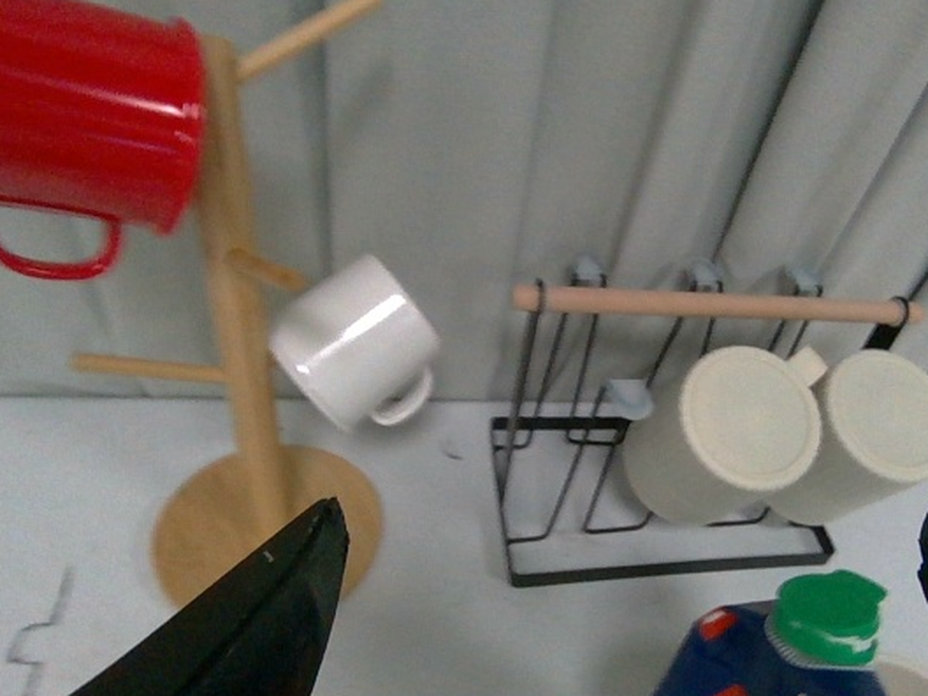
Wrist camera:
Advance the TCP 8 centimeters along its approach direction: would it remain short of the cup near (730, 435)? yes
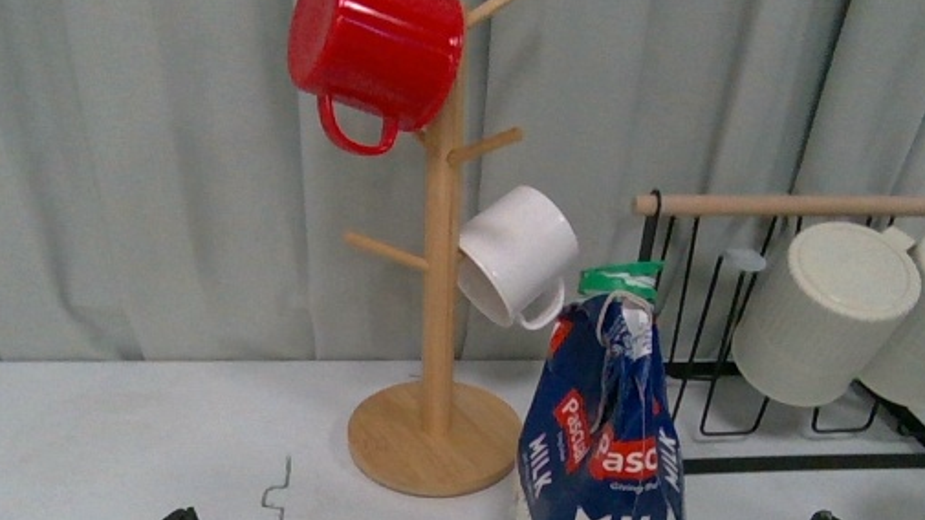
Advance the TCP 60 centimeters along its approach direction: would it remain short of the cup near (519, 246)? no
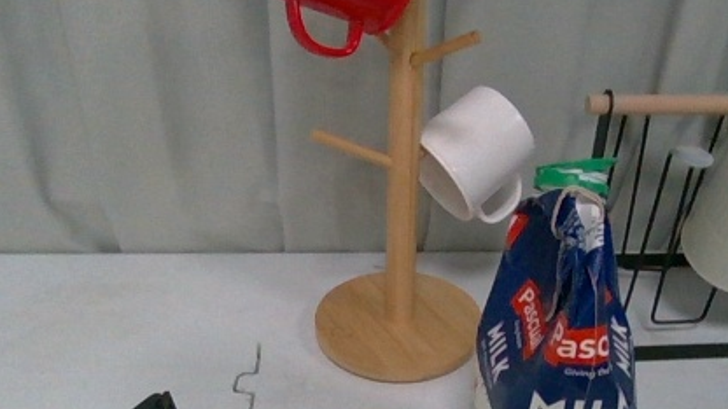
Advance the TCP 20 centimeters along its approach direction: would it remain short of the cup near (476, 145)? yes
